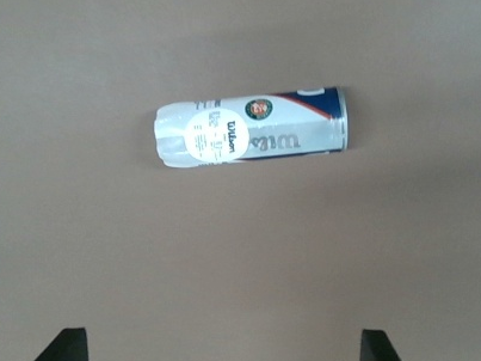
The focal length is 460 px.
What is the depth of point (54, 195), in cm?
59.3
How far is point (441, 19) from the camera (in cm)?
53.7
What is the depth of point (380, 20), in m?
0.54
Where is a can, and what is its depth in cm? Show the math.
Pixel: (303, 122)
Endpoints: (155, 138), (346, 118)
Size in the image = sqrt((346 - 155)^2 + (138 - 118)^2) = 192 px
Actual size ≈ 20.9 cm
Distance from the camera = focal length * actual size / size in the image = 460 * 20.9 / 192 = 50.1 cm
